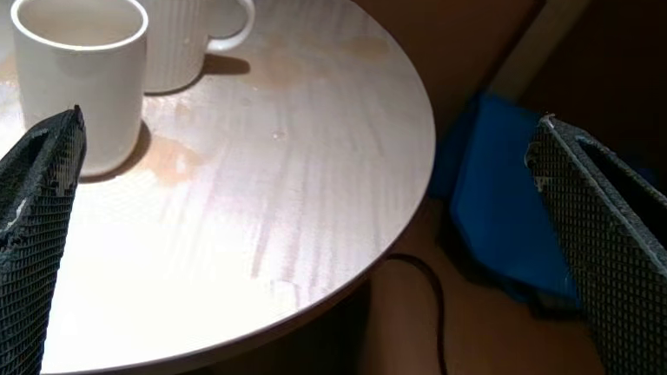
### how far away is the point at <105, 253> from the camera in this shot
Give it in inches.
Somewhere near 11.9in.

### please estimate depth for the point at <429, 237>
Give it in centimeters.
Roughly 82.2cm from the viewpoint.

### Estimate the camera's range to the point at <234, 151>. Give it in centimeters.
Close to 38.9cm.

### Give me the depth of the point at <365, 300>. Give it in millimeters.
Its depth is about 757mm.

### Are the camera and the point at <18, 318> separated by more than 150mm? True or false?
False.

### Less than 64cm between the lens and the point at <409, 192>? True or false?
True.

